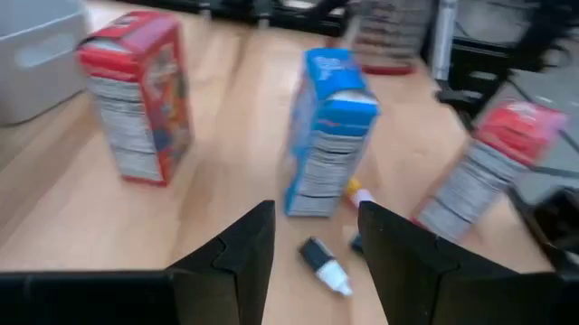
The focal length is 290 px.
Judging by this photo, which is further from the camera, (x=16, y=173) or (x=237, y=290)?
(x=16, y=173)

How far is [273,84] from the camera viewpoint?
416 millimetres

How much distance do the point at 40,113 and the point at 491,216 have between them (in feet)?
1.569

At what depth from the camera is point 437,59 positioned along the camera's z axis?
0.517 meters

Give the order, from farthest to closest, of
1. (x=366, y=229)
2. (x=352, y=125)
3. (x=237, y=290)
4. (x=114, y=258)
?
(x=114, y=258) → (x=352, y=125) → (x=366, y=229) → (x=237, y=290)

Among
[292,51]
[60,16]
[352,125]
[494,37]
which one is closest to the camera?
[352,125]

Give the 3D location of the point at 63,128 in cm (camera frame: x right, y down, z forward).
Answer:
(-23.0, -3.7, 29.2)

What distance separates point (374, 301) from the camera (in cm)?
21.9

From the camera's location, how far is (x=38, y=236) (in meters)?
0.212

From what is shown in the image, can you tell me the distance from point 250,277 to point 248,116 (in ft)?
0.983

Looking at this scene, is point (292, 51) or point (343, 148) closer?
point (343, 148)

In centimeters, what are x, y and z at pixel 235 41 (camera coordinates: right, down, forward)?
(-9.5, -21.0, 49.3)

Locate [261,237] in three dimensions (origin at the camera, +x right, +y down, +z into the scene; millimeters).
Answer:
(-8, 20, 79)

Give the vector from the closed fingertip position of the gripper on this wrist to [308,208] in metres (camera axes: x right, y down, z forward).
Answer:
(0.004, 0.018, 0.140)

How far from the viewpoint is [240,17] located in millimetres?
544

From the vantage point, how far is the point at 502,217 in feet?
0.993

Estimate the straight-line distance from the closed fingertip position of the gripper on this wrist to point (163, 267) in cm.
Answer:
15.6

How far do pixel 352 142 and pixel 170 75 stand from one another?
0.487ft

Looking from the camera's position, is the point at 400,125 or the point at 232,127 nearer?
the point at 232,127

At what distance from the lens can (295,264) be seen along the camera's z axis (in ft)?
0.753

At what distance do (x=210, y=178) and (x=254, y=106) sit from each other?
12.9 cm

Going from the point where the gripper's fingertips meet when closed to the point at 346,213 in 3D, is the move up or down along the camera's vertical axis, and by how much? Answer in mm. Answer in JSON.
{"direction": "down", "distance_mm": 26}

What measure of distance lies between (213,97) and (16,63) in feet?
0.606

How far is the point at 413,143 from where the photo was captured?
0.370 m

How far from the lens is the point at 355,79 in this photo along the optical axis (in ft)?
0.617

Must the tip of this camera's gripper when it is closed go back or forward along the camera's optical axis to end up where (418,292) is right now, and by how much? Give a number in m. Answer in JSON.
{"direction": "back", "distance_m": 0.043}

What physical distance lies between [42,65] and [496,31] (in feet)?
2.484
